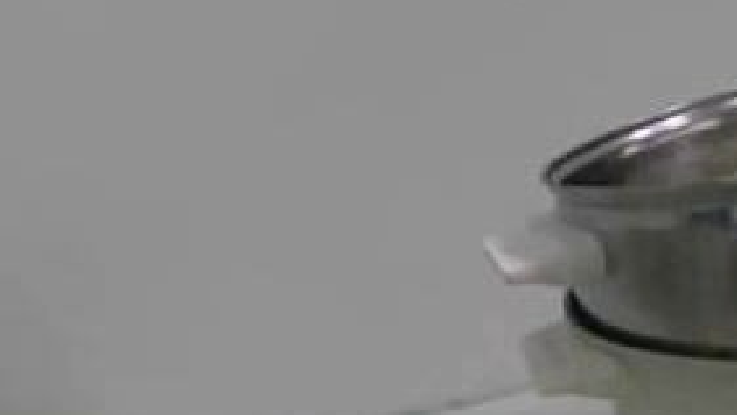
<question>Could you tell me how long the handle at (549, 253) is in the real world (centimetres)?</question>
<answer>I'd say 5.6 cm.</answer>
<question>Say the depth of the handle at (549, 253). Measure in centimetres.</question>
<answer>About 39.6 cm.</answer>
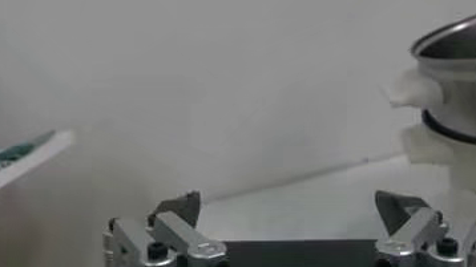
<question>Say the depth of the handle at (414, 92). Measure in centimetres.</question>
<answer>About 39.1 cm.</answer>
